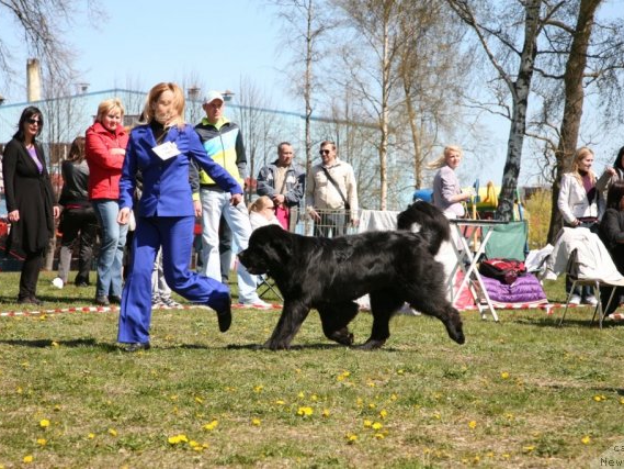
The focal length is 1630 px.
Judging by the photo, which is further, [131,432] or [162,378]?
[162,378]

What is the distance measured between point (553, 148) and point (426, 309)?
20830 mm

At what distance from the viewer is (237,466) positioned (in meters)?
6.81

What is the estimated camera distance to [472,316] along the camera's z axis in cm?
1795

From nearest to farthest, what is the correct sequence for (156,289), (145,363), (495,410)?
(495,410)
(145,363)
(156,289)

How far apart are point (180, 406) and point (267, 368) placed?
2168mm

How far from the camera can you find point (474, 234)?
19.1 meters

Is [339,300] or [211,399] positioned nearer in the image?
[211,399]

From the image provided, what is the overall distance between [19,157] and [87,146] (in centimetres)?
70

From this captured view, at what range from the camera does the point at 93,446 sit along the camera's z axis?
7305mm

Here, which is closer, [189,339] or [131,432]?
[131,432]

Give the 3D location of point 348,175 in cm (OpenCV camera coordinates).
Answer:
(43, -71, 1958)

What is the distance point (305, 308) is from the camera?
12179 millimetres

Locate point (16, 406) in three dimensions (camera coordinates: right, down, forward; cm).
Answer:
(-157, 92, 869)

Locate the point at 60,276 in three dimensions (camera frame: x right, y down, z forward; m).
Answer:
(-3.40, 0.56, 22.10)

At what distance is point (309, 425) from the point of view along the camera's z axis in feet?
26.4

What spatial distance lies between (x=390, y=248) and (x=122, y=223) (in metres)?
2.25

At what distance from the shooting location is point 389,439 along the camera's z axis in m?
7.61

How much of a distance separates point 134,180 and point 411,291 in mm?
2291

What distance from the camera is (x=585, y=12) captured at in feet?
102

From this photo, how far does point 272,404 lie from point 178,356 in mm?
2859

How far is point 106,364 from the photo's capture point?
10.9m

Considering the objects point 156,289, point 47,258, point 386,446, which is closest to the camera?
point 386,446
